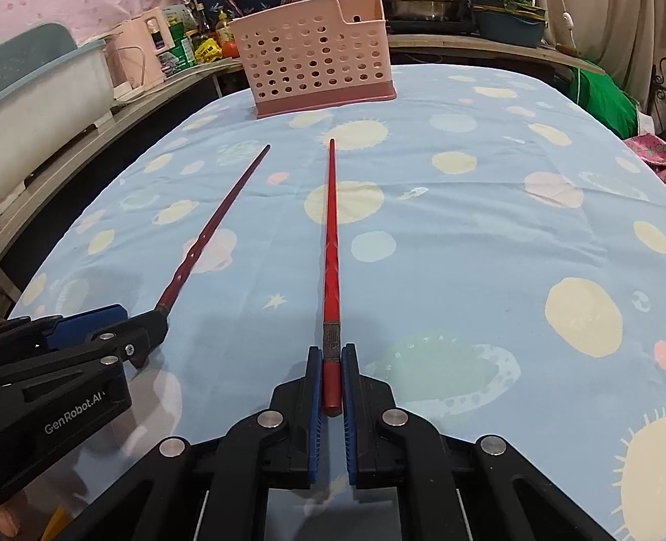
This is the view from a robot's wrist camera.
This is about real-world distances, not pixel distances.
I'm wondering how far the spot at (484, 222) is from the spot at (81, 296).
Close to 11.6 in.
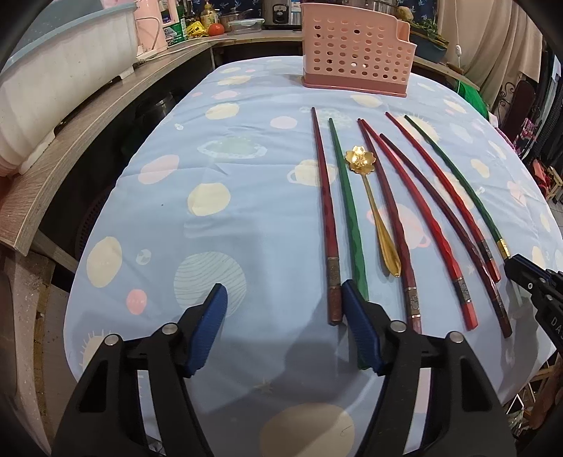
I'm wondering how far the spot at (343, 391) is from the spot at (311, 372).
Close to 0.9 in.
